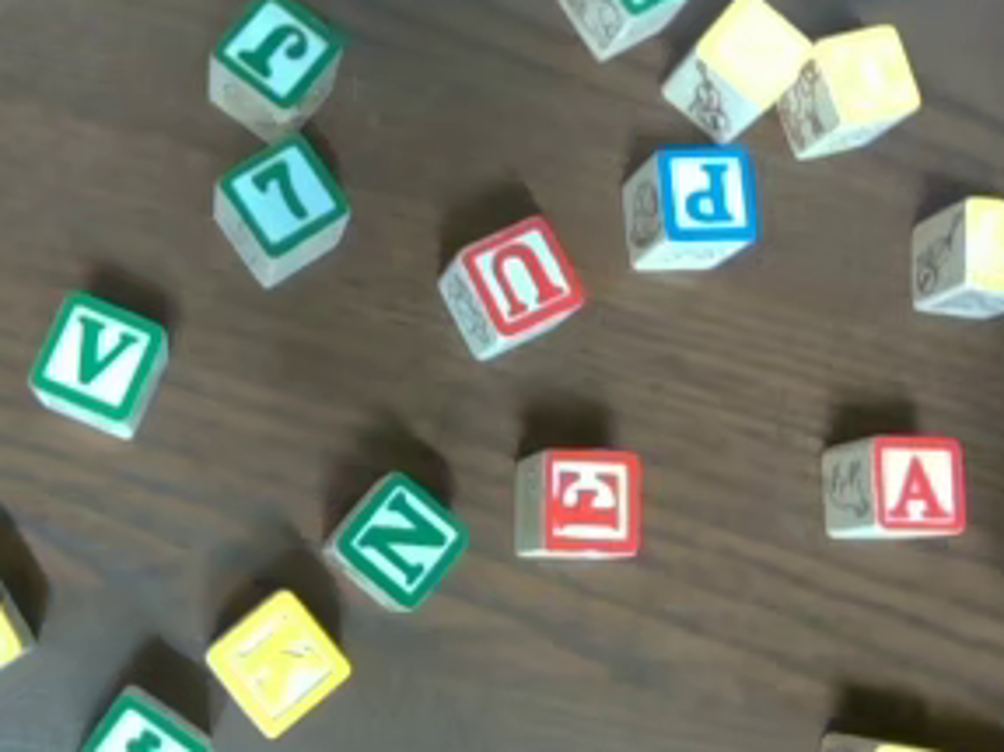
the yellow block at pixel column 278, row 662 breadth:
3 cm
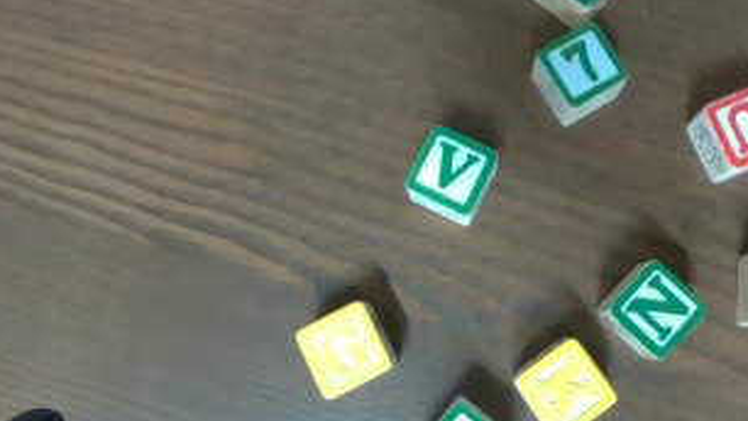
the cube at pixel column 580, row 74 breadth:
4 cm
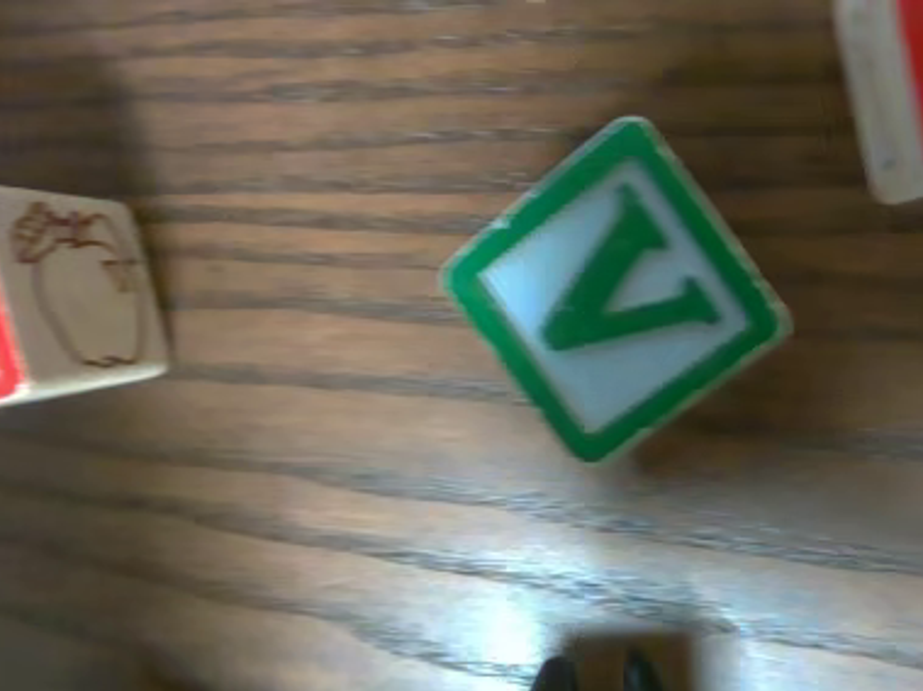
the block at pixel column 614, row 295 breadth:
3 cm
